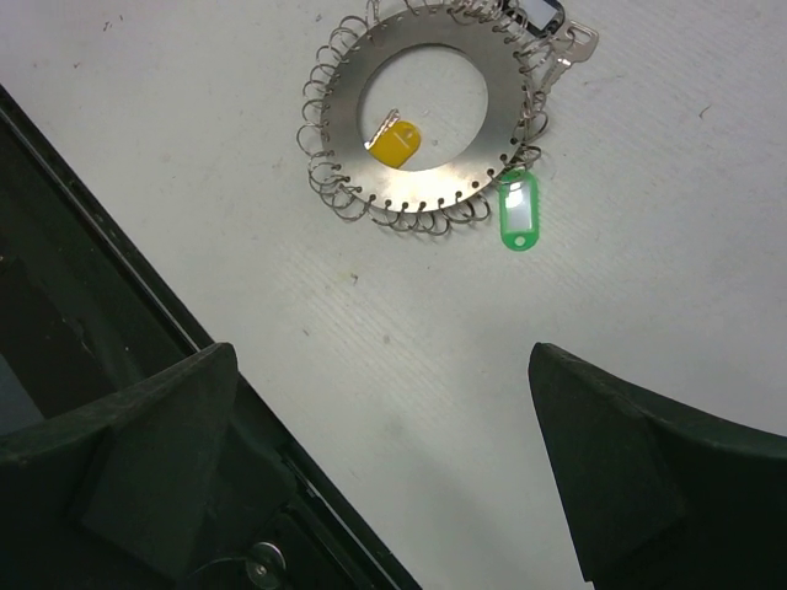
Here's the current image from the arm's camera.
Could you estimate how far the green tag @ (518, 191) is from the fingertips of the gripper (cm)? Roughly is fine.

roughly 18 cm

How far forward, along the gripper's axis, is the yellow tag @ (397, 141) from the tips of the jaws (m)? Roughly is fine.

roughly 0.19 m

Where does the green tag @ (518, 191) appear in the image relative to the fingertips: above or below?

above

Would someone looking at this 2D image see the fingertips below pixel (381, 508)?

no

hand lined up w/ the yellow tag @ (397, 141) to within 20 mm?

no

